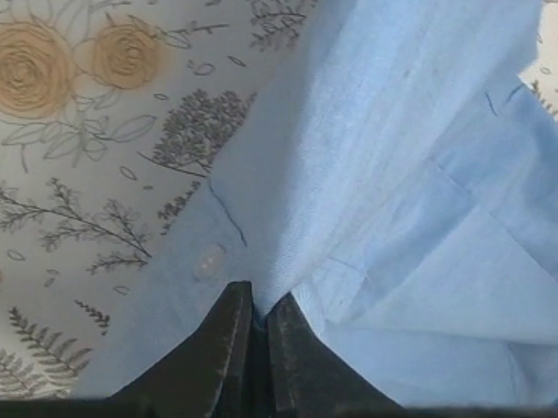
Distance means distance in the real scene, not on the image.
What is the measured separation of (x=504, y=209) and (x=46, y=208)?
237 mm

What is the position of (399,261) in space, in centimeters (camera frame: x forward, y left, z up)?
(31.2, -6.3, -2.7)

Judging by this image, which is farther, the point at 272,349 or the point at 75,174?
the point at 75,174

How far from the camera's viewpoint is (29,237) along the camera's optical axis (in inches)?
10.28

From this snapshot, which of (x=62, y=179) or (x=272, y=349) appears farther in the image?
(x=62, y=179)

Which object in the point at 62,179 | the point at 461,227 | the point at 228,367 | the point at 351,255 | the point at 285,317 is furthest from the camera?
the point at 461,227

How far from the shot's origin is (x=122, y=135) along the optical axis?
0.847 ft

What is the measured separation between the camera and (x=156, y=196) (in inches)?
10.77

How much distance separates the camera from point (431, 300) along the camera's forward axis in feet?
1.078

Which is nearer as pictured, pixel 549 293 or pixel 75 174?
pixel 75 174

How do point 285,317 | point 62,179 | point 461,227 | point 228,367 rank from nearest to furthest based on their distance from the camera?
1. point 228,367
2. point 285,317
3. point 62,179
4. point 461,227

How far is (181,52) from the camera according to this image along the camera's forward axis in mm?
254

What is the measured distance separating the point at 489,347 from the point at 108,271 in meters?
0.234

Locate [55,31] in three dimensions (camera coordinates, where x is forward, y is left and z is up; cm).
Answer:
(23.5, 8.9, 7.1)

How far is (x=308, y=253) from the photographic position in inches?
6.35

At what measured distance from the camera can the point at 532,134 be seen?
0.318 metres

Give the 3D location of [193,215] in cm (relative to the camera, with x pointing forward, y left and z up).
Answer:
(27.6, 4.0, -0.3)

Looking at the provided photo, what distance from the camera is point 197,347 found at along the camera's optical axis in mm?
99

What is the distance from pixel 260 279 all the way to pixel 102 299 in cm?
16.1

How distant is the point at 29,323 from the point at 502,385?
0.930 feet

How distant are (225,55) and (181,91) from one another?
0.025 m

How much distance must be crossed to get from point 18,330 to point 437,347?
9.08 inches

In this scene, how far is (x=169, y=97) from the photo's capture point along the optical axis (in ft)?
0.850
